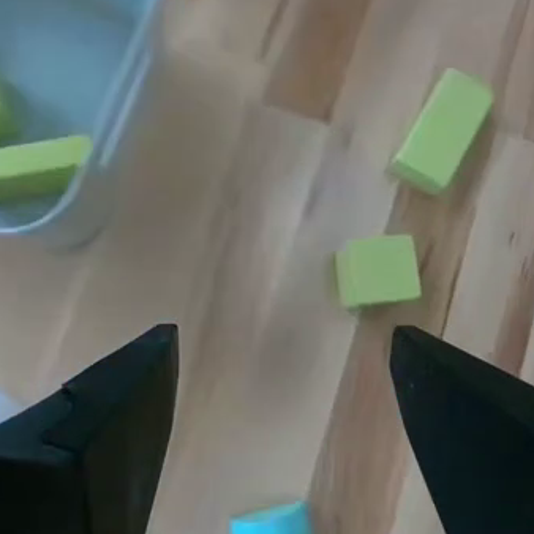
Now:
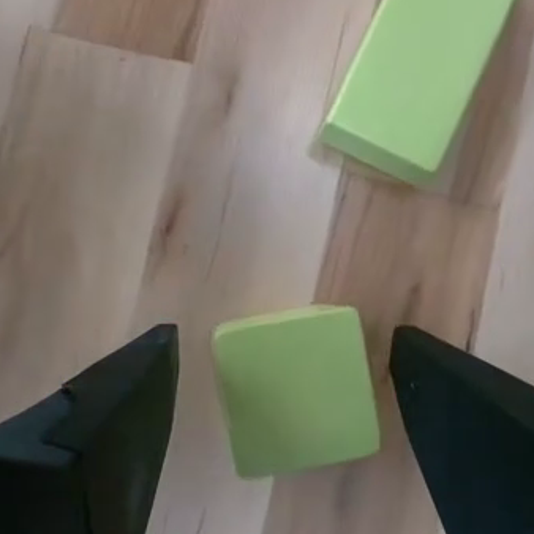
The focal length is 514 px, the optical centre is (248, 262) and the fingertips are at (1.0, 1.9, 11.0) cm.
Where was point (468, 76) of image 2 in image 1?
[463, 147]
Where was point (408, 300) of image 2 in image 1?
[427, 251]
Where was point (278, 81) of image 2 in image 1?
[370, 140]
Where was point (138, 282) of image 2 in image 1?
[295, 228]
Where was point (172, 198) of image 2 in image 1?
[315, 189]
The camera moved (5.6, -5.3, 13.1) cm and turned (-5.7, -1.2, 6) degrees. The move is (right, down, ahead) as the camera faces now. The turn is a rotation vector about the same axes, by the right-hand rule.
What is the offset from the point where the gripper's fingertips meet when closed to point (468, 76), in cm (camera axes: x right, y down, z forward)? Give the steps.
Same point in image 1: (463, 147)
Lens distortion: small, but the point shifts too little to triangulate reliably
Depth ≈ 12.4 cm
Right of the camera = (x - centre x) * depth / focal length = (468 - 248) * 12.4 / 514 = 5.3 cm
Down from the camera = (y - centre y) * depth / focal length = (76 - 262) * 12.4 / 514 = -4.5 cm
From the fingertips = (right, down, depth) - fingertips = (5.3, -4.5, 12.4) - (1.0, 1.9, 11.0) = (4.3, -6.4, 1.4) cm
Is that point where the fingertips would close? no
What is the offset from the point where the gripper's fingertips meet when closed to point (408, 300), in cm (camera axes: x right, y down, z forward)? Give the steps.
Same point in image 1: (427, 251)
Lens distortion: small
With the camera's turn undone = (427, 251) rotated by (5.7, 1.2, -6) degrees = (436, 180)
Parallax in y = 180 - 300 = -120 px
Pixels from centre = 180 - 262 = -82 px
Depth = (focal length * move down - pixels from centre * move ahead) / parallax = (514 * (-5.3) - (-82) * 13.1) / (-120) = (-2724.2 - (-1074.2)) / (-120) = -1650 / (-120) = 13.8 cm
Right of the camera = (x - centre x) * depth / focal length = (408 - 248) * 13.8 / 514 = 4.3 cm
Down from the camera = (y - centre y) * depth / focal length = (300 - 262) * 13.8 / 514 = 1.0 cm
From the fingertips = (right, down, depth) - fingertips = (4.3, 1.0, 13.8) - (1.0, 1.9, 11.0) = (3.3, -0.9, 2.8) cm
Is that point where the fingertips would close? no
